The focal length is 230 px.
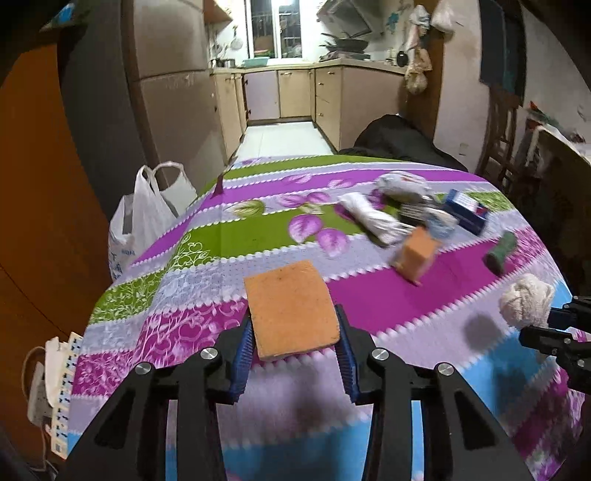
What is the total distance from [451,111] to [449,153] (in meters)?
0.32

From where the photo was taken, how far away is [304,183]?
33.2 cm

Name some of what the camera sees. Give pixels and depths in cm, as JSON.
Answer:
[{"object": "counter", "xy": [406, 306], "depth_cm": 17.7}, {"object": "orange sponge", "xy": [289, 309], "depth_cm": 10.3}]

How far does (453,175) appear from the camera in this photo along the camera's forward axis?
369 millimetres

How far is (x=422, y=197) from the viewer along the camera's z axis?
0.794 ft

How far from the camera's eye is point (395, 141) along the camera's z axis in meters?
1.07

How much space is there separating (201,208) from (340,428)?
30.3cm

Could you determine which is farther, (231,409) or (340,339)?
(231,409)

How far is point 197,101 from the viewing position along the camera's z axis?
755mm

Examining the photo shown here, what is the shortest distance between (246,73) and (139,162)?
2.54 meters

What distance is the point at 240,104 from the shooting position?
6.329ft

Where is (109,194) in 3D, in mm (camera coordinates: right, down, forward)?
(-642, -199, 573)

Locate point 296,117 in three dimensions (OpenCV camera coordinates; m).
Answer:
(0.021, -1.784, 2.654)

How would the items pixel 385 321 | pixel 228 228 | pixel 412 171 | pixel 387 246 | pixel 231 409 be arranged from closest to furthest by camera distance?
pixel 231 409
pixel 385 321
pixel 387 246
pixel 228 228
pixel 412 171

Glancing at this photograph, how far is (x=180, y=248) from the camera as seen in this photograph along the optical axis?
24.2 centimetres

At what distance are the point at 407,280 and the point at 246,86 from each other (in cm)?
306.1

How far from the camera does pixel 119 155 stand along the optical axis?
1.644ft

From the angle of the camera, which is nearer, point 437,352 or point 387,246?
point 437,352
